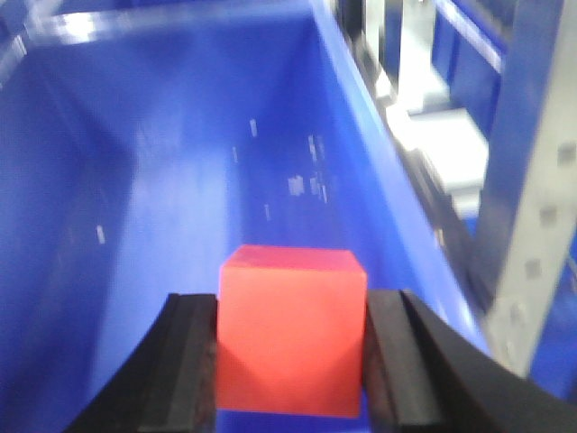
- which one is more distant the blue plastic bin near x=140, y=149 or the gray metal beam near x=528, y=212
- the blue plastic bin
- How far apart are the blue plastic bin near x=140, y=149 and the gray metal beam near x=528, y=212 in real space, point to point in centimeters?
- approximately 46 cm
